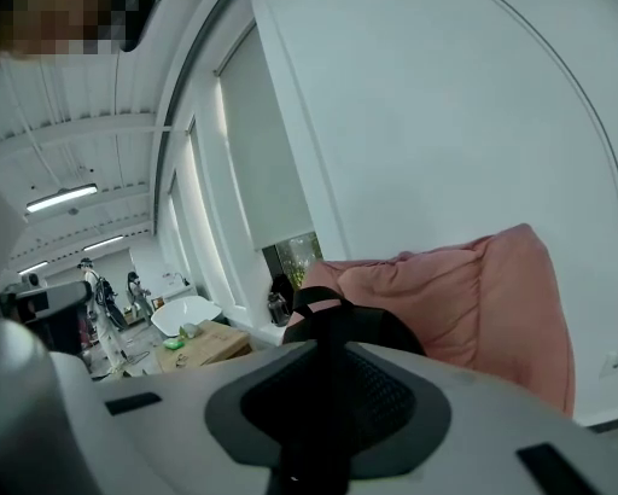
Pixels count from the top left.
which is nearer, point (199,277) or the pink seat at (484,304) the pink seat at (484,304)
which is nearer, point (328,133) or point (182,156) point (328,133)
which is nearer, point (372,291) or point (179,326) point (372,291)
which is nearer, point (172,186) or point (459,159) point (459,159)
How far from the pink seat at (484,304) is point (459,159)? Report lengths in centimetres. Round it. 32 cm
